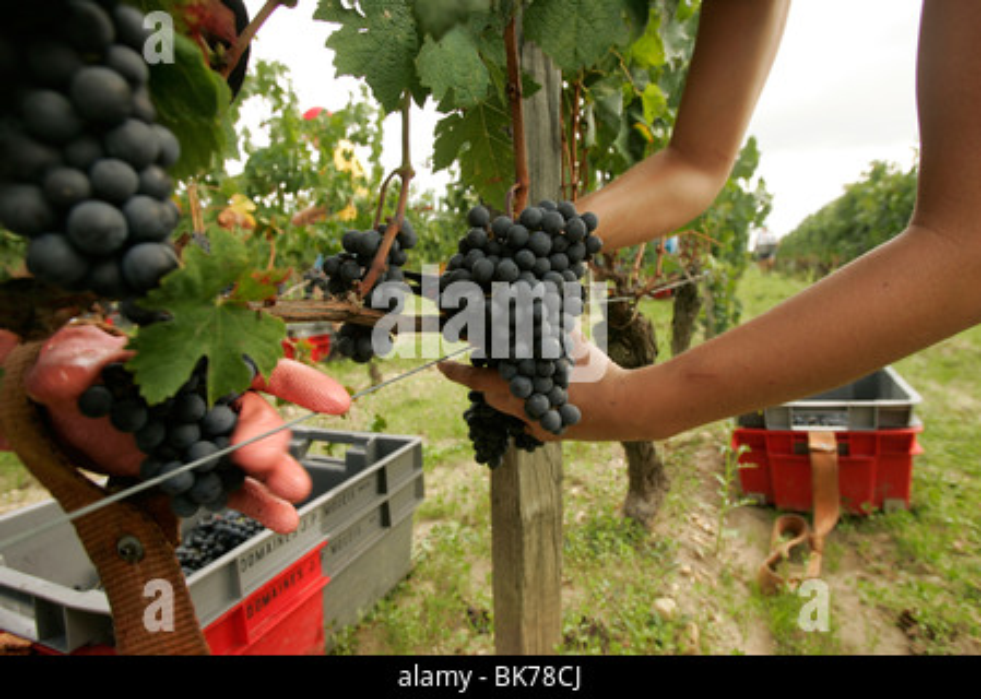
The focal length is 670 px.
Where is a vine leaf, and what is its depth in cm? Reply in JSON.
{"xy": [206, 324], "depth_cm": 33.6}
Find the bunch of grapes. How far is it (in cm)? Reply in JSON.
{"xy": [523, 315], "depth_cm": 44.6}
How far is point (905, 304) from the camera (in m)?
0.43
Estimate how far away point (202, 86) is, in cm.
32.1
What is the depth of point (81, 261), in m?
0.28
